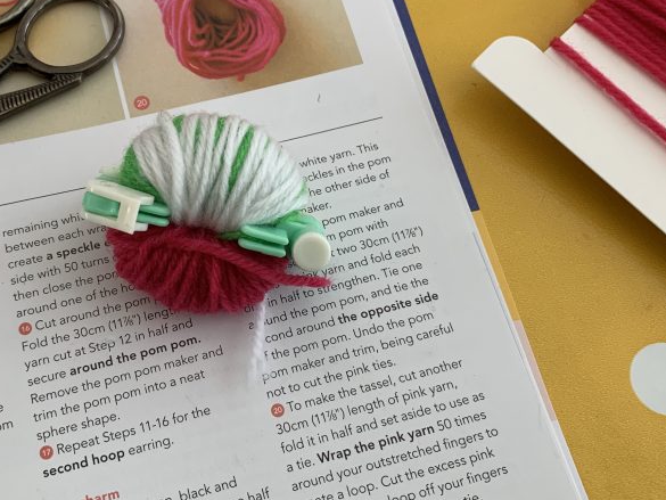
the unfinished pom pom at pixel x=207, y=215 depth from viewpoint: 196 mm
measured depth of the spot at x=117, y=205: 194 mm
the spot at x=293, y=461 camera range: 205 mm
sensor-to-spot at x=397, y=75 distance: 233 mm
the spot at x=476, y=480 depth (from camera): 206 mm
